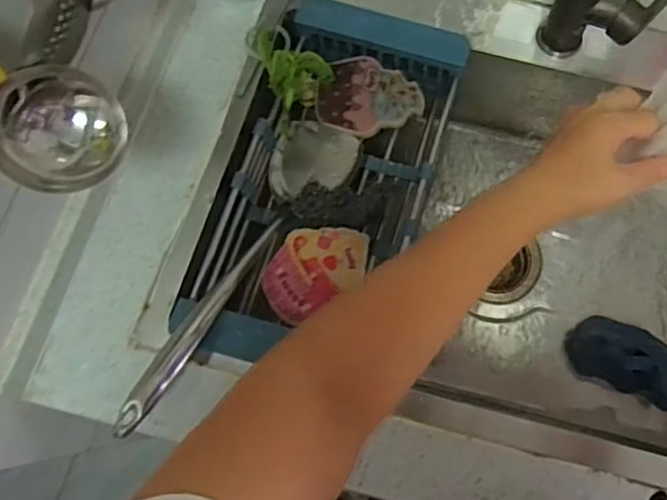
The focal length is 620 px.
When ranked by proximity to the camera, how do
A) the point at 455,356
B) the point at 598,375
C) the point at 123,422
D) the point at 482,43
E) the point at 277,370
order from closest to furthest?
the point at 277,370 → the point at 123,422 → the point at 482,43 → the point at 598,375 → the point at 455,356

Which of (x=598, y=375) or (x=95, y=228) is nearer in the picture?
(x=95, y=228)

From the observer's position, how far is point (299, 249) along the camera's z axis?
0.658m

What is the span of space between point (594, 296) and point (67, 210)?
59.7 centimetres

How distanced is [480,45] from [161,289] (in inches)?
16.02

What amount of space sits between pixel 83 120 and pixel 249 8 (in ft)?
0.978

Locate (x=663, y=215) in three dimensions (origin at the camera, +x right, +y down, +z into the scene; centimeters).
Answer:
(44.2, -4.5, 76.6)

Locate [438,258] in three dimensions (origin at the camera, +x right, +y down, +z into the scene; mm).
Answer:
(67, 4, 380)

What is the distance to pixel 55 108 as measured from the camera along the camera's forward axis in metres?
0.446

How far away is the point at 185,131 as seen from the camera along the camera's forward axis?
0.654 meters

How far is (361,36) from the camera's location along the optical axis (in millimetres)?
664

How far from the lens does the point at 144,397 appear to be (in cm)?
55.4

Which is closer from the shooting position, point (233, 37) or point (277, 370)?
point (277, 370)

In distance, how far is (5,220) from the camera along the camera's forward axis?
1.781 feet

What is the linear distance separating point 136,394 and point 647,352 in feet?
1.755

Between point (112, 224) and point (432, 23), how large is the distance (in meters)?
0.386

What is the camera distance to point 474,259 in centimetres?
39.9

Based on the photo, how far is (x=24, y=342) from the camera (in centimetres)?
59.8

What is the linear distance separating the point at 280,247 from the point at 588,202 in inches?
13.79

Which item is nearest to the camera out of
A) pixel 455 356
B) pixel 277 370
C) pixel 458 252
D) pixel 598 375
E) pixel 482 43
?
pixel 277 370

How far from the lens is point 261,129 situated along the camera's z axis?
0.670 meters

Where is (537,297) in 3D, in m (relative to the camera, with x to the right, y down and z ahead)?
(0.264, 0.060, 0.769)

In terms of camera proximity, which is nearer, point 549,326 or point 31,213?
point 31,213
